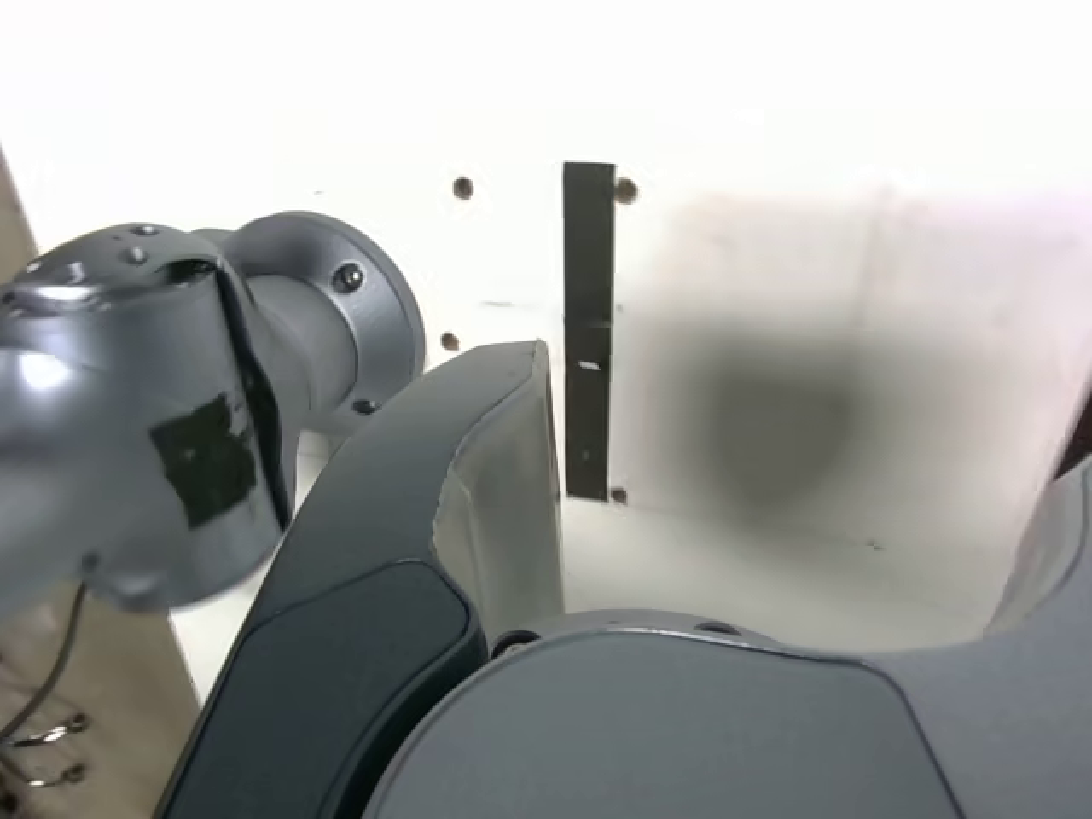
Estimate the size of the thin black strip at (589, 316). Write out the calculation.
Actual size ≈ 14.7 cm
Endpoints: (589, 164), (589, 497)
Apparent size = 497 - 164 = 333 px
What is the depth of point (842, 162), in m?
0.22
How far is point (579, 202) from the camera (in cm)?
25.2
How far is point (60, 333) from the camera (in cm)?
17.3
